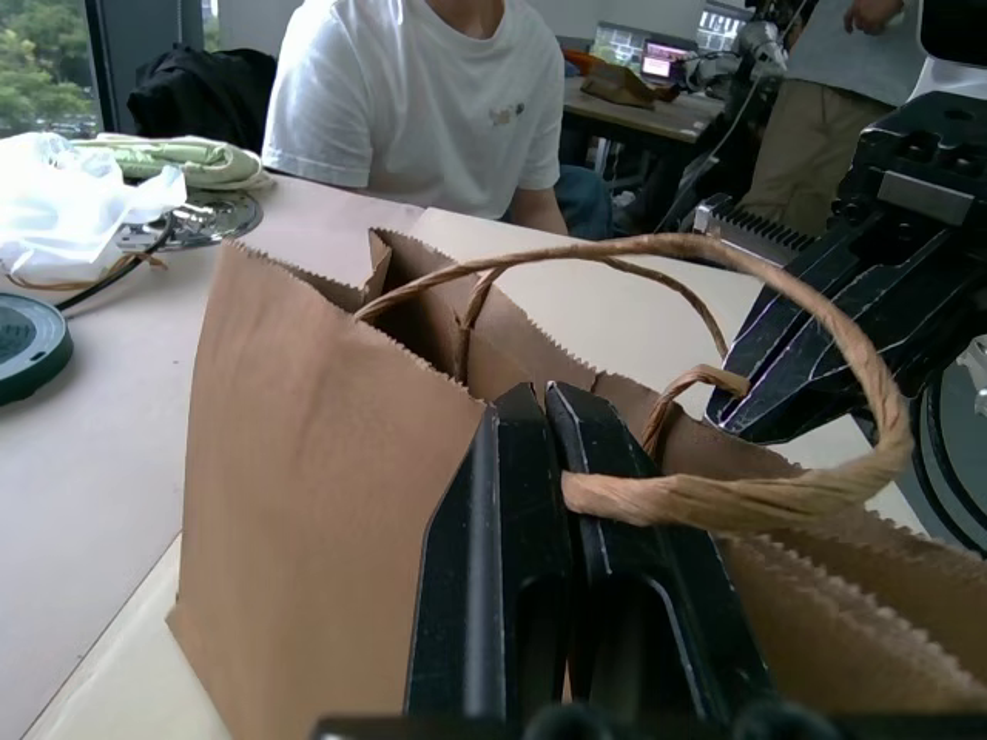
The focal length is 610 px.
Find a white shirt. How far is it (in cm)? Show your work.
Location: (415, 93)
Opposite edges: (273, 92), (560, 113)
Span in the image = √((560 − 273)² + (113 − 92)²) = 288 px
Real span ≈ 39.5 cm
Distance from the camera = focal length × real span ÷ span in the image = 610 × 39.5 ÷ 288 = 83.7 cm
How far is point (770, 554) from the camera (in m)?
0.073
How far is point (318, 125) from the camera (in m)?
0.754
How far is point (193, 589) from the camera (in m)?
0.215
